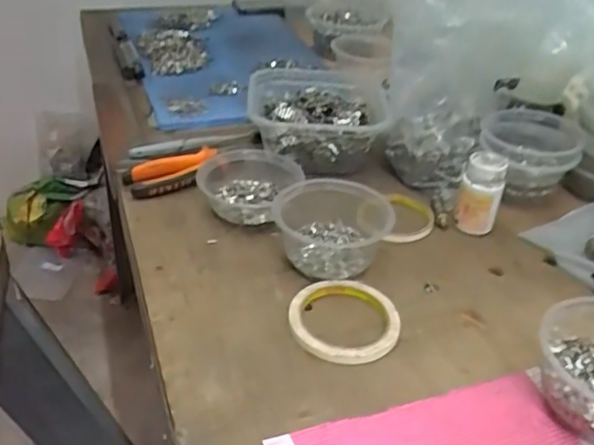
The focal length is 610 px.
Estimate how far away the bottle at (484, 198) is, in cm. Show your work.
Edges: (492, 152), (467, 234)
Physical size: about 9.4 cm
Apparent size = sqrt((492 - 467)^2 + (234 - 152)^2) = 86 px
Distance = focal length * physical size / apparent size = 610 * 9.4 / 86 = 66.7 cm
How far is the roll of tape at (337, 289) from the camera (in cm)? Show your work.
Edges: (288, 322), (400, 322)
Physical size: about 10.1 cm
Apparent size = 400 - 288 = 112 px
Distance = focal length * physical size / apparent size = 610 * 10.1 / 112 = 55.0 cm
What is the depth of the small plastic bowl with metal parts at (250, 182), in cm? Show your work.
Edges: (195, 179), (305, 179)
Physical size: about 12.4 cm
Apparent size = 305 - 195 = 110 px
Distance = focal length * physical size / apparent size = 610 * 12.4 / 110 = 68.8 cm
